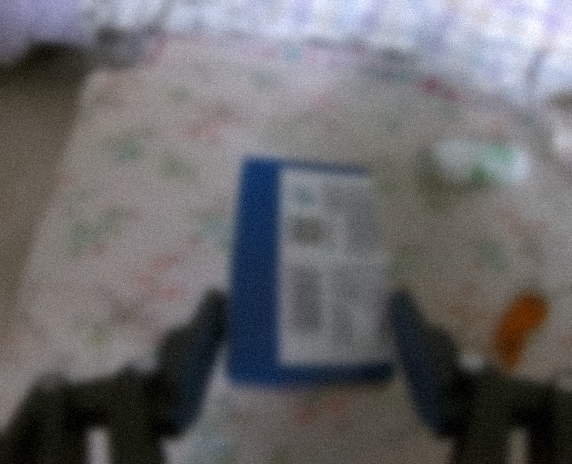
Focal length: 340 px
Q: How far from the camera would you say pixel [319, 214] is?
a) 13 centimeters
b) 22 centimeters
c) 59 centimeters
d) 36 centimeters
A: a
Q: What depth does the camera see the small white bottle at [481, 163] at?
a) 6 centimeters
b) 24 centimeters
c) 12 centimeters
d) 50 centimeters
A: b
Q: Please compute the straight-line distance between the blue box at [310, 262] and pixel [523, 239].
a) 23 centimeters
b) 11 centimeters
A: a
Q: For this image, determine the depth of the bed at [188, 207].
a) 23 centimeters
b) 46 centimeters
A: a
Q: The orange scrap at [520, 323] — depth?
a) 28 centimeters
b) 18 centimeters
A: b
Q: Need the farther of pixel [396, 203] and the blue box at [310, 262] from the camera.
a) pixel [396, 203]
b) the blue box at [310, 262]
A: a
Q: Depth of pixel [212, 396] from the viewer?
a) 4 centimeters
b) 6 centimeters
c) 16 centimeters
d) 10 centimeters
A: c
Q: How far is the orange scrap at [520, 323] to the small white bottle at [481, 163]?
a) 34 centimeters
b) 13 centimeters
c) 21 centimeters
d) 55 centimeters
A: b
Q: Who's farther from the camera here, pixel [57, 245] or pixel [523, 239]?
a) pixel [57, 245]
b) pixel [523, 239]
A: b
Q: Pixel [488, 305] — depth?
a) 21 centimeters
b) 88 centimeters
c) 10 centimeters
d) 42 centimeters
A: a
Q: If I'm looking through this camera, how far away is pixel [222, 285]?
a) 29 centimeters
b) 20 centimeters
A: b
